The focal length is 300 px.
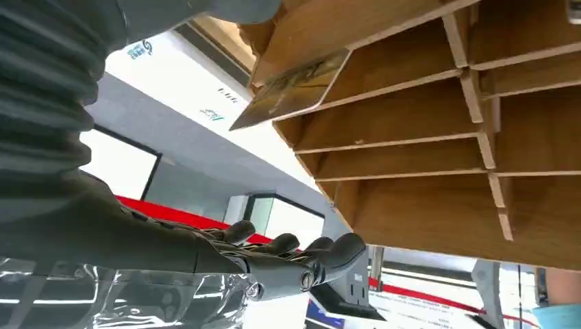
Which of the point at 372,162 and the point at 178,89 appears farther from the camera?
the point at 178,89

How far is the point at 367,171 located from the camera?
0.176 m

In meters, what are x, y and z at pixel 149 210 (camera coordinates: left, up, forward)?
(0.495, -0.151, 1.031)

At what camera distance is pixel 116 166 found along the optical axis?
2.910 metres

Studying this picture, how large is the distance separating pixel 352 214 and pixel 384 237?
31 millimetres

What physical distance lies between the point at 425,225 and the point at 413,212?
0.012m

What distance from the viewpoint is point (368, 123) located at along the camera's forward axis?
0.535ft

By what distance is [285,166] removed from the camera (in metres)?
0.537

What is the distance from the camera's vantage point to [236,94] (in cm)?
28.7

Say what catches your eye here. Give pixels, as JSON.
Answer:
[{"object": "gold-toned card", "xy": [292, 88]}, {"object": "organizer", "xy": [425, 137]}]

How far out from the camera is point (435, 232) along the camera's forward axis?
7.51 inches

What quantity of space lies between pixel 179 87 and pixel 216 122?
0.067m

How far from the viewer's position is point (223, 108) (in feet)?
1.054

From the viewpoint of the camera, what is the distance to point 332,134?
6.92 inches

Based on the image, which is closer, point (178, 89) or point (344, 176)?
point (344, 176)

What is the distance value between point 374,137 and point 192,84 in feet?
0.678

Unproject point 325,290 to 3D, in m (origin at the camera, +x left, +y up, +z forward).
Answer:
(-0.160, -0.576, 1.379)
